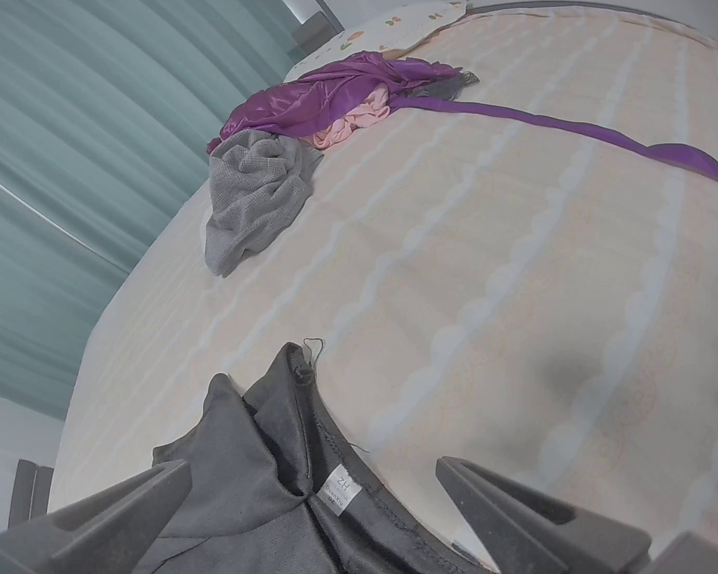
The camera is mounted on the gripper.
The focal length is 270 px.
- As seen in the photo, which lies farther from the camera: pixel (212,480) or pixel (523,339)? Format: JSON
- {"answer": "pixel (212,480)"}
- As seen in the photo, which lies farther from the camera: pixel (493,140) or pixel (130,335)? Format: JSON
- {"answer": "pixel (130,335)"}
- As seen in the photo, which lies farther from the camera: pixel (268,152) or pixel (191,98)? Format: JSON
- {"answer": "pixel (191,98)"}
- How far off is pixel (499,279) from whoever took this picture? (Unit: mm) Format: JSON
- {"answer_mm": 162}
